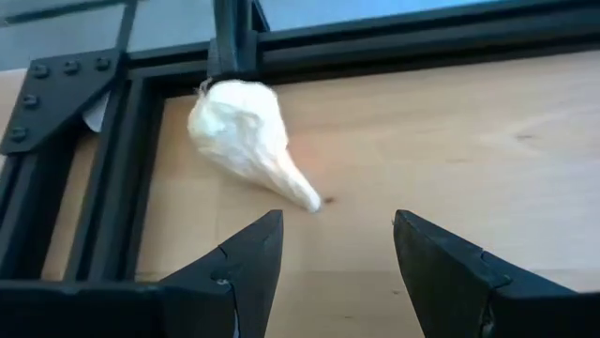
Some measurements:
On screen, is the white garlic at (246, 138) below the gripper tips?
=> No.
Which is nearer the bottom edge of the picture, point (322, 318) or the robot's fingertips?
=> Point (322, 318) is nearer the bottom of the picture than the robot's fingertips.
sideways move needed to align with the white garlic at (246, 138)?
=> About 3 cm left, I think.
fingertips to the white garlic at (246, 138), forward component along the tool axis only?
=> 3 cm from the fingertips.
